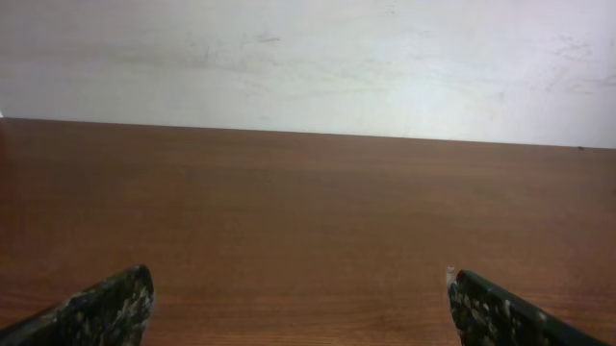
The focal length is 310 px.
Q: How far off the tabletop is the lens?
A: around 24.8 centimeters
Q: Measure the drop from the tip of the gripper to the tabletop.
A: around 17.0 centimeters
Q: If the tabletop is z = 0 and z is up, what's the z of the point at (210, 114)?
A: around 2.8 centimeters
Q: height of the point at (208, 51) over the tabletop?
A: around 14.3 centimeters
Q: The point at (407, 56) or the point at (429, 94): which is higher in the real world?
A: the point at (407, 56)
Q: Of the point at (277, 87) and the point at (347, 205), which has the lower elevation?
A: the point at (347, 205)
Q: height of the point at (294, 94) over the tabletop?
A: around 7.5 centimeters
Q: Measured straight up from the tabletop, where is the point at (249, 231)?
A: around 0.0 centimeters
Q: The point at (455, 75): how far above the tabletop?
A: around 12.9 centimeters
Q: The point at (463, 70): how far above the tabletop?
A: around 13.9 centimeters
